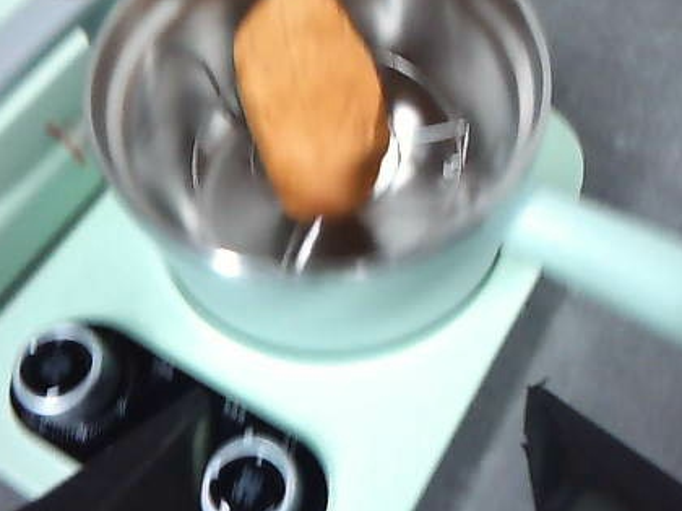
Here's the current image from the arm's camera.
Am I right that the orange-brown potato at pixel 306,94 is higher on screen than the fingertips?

Yes.

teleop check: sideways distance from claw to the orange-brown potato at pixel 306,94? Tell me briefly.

Best guess: 2.0 cm left.

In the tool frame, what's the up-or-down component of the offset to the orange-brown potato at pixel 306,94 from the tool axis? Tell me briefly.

Approximately 2.8 cm up.

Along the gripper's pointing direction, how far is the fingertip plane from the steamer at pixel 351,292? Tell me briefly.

10.1 cm.

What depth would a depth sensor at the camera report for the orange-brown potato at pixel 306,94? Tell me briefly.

24.7 cm from the camera.

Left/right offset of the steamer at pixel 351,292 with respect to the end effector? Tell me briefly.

0.4 cm left.

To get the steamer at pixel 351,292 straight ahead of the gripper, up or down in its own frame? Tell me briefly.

Go down.

